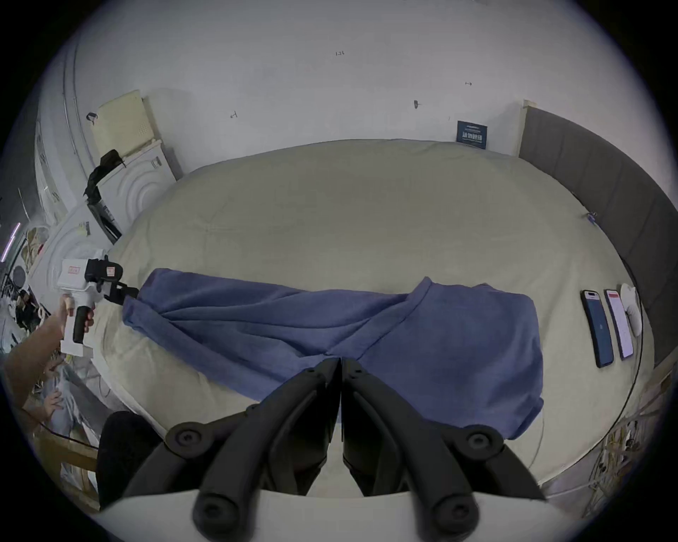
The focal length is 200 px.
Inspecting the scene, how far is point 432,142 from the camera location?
733mm

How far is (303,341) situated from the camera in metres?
0.197

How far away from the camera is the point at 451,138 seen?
0.774 m

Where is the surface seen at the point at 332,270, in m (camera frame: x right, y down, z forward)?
(-0.009, -0.001, 0.281)

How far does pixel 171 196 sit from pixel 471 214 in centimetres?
122.2

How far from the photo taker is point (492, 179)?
16.93 inches

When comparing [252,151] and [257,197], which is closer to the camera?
[257,197]

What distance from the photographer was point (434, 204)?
0.360 m

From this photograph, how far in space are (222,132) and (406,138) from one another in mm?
1056

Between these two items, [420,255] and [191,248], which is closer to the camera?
[420,255]

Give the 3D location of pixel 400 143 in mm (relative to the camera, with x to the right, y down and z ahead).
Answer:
(266, -556, 728)

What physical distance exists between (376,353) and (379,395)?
11.9 cm

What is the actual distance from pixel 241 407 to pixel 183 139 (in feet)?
5.230

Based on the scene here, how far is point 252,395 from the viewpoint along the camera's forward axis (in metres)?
0.173

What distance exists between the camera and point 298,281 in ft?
0.905

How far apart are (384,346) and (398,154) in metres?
0.651

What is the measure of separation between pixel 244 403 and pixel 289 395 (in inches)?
6.67

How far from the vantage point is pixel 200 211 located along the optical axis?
19.48 inches

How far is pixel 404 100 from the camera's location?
691 millimetres

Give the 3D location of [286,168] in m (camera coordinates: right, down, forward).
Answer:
(-0.177, -0.348, 0.606)

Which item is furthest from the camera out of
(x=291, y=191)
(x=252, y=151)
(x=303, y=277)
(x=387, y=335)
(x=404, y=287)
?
(x=252, y=151)

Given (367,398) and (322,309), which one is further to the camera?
(322,309)

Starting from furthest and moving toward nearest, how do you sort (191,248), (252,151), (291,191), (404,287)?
(252,151)
(291,191)
(191,248)
(404,287)
